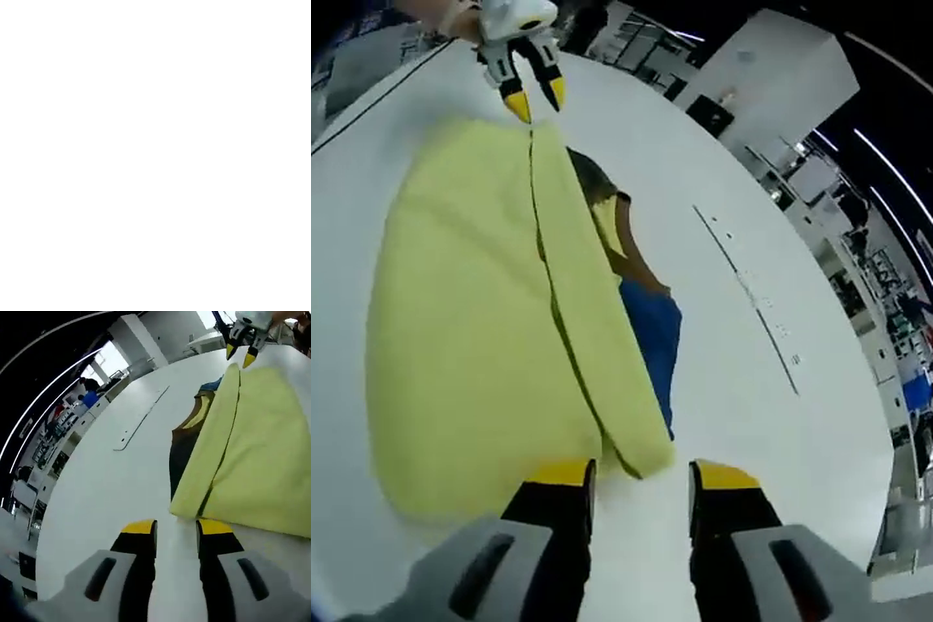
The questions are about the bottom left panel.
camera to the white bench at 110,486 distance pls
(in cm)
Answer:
27.2
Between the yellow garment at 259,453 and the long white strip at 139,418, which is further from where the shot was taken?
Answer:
long white strip
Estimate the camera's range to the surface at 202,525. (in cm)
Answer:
9.7
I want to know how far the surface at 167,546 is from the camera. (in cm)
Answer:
13.9
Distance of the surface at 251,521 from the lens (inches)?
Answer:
3.9
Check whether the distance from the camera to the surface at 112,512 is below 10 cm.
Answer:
No
